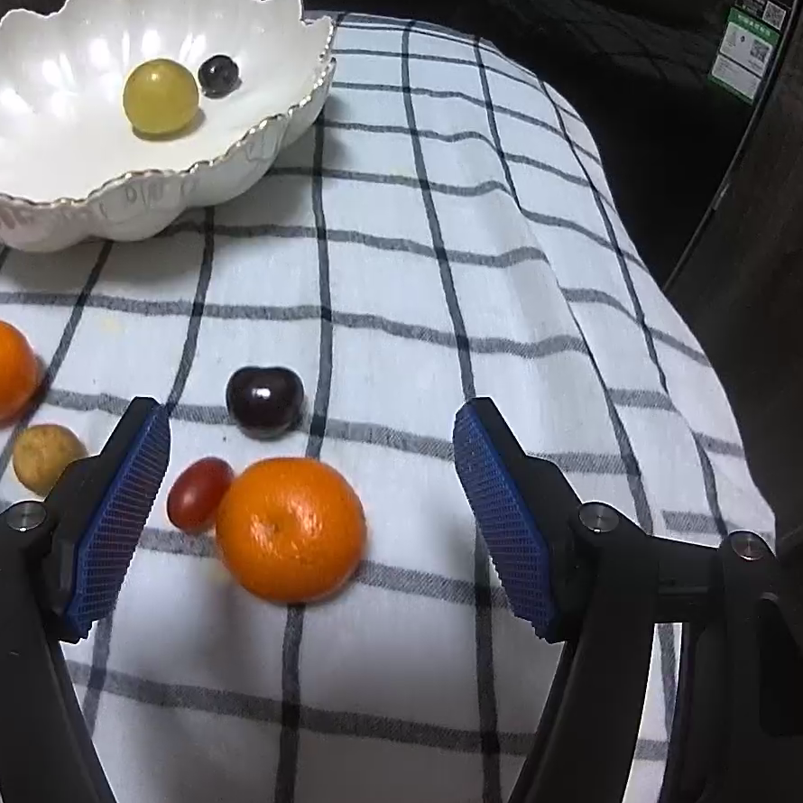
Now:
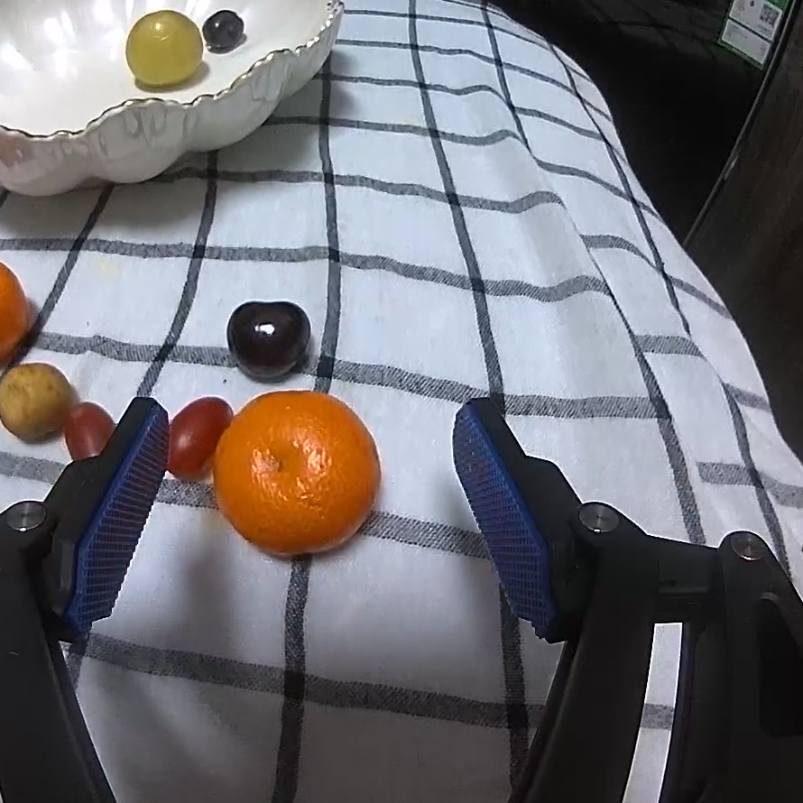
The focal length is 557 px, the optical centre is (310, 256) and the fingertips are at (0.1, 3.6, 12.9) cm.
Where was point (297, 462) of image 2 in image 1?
[291, 525]
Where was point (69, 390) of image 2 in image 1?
[79, 448]
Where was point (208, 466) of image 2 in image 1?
[211, 520]
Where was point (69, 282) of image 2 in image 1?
[75, 339]
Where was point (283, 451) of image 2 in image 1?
[279, 515]
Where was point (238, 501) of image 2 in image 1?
[238, 555]
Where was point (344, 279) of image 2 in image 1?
[335, 338]
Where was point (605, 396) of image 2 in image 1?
[580, 452]
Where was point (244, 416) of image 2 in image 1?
[243, 480]
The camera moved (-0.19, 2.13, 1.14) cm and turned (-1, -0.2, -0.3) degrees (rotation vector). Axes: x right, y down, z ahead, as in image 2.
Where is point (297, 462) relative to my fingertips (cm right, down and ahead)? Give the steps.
Same point in image 1: (291, 525)
Lens distortion: too large to triangulate
Estimated depth ≈ 13.6 cm
Right of the camera ≈ -0.3 cm
Down from the camera ≈ 5.3 cm
From the fingertips = (right, down, depth) − fingertips = (-0.3, 5.3, 13.6) − (0.1, 3.6, 12.9) = (-0.4, 1.7, 0.7) cm
Between the fingers? maybe
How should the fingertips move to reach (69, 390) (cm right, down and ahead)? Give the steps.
Same point in image 1: (79, 448)
Lens distortion: too large to triangulate
Estimated depth ≈ 17.4 cm
Right of the camera ≈ -8.3 cm
Down from the camera ≈ 4.6 cm
From the fingertips = (right, down, depth) − fingertips = (-8.3, 4.6, 17.4) − (0.1, 3.6, 12.9) = (-8.4, 1.0, 4.5) cm
Between the fingers? no
